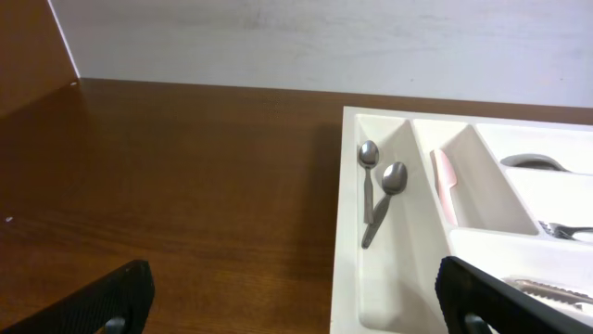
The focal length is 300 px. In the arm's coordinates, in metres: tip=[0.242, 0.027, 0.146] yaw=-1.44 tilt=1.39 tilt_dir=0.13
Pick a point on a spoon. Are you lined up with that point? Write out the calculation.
Spoon: pixel (369, 149)
Spot straight below the gripper: below the picture
Offset right in the picture ~ 0.100 m
Offset up in the picture ~ 0.286 m
Picture right, in the arm's axes = (cos(yaw), sin(yaw)) = (cos(-1.44), sin(-1.44)) = (0.130, -0.991)
Picture up, in the arm's axes = (-sin(yaw), cos(yaw)) = (0.991, 0.130)
Move = offset right * picture right + offset up * picture up = 0.100 * (0.130, -0.991) + 0.286 * (0.991, 0.130) = (0.296, -0.062) m
New position = tip + move = (0.242, 0.027) + (0.296, -0.062) = (0.538, -0.035) m
Length of the move = sqrt(0.296**2 + (-0.062)**2) = 0.302 m
Lined up (within 0.02 m)? 0.302 >= 0.02, so no
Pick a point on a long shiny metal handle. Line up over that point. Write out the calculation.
Long shiny metal handle: pixel (367, 171)
Spot straight below the gripper: below the picture
Offset right in the picture ~ 0.096 m
Offset up in the picture ~ 0.260 m
Picture right, in the arm's axes = (cos(yaw), sin(yaw)) = (cos(-1.44), sin(-1.44)) = (0.130, -0.991)
Picture up, in the arm's axes = (-sin(yaw), cos(yaw)) = (0.991, 0.130)
Move = offset right * picture right + offset up * picture up = 0.096 * (0.130, -0.991) + 0.260 * (0.991, 0.130) = (0.270, -0.061) m
New position = tip + move = (0.242, 0.027) + (0.270, -0.061) = (0.512, -0.034) m
Length of the move = sqrt(0.270**2 + (-0.061)**2) = 0.277 m
Already lined up (within 0.02 m)? 0.277 >= 0.02, so no
